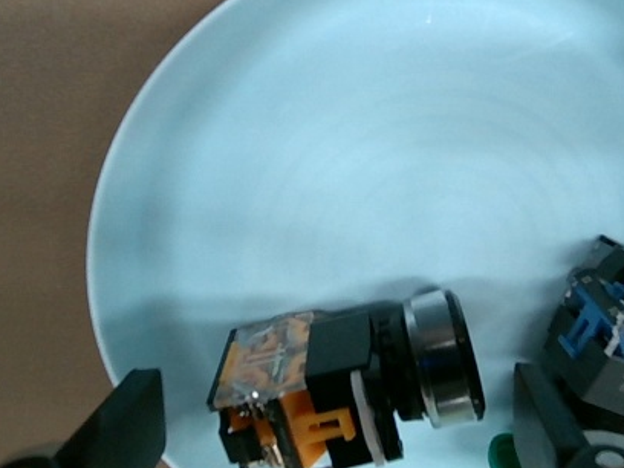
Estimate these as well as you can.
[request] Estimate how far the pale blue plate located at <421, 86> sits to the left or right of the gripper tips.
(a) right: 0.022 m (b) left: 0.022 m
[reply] a
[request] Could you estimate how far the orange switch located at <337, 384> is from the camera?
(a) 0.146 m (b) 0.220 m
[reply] a
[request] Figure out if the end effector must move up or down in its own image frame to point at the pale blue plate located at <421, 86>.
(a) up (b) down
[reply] a
